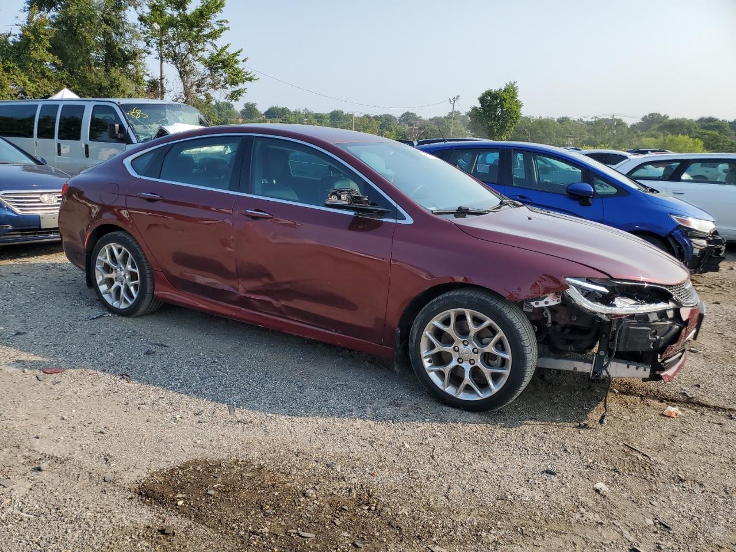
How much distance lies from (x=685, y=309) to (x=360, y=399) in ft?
7.01

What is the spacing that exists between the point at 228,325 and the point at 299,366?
114 centimetres

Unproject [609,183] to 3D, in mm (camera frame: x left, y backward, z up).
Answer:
(-2889, -7164, 1105)

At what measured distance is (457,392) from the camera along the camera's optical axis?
3795 mm

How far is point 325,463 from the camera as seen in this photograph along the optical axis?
10.4ft

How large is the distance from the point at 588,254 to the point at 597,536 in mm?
1670

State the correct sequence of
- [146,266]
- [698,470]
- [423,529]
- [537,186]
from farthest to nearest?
[537,186]
[146,266]
[698,470]
[423,529]

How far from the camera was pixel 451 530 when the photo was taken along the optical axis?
2.68 m

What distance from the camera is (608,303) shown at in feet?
11.6

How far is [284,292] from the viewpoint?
14.2 ft

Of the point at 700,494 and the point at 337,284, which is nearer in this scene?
the point at 700,494

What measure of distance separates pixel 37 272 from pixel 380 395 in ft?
15.7

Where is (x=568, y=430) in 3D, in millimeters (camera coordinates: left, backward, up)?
(-1222, -3648, -945)

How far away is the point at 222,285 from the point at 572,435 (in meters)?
2.73

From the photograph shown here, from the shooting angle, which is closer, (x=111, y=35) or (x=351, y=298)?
(x=351, y=298)

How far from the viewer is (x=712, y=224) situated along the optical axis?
289 inches

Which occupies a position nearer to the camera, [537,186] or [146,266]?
[146,266]

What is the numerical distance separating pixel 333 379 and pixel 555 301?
5.38 ft

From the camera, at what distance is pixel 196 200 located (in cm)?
470

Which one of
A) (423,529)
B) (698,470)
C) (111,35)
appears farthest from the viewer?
(111,35)

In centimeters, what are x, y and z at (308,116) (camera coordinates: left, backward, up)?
(733, -7369, 1966)

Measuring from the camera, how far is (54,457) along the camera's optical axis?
312 centimetres

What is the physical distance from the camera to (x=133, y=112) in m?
10.5
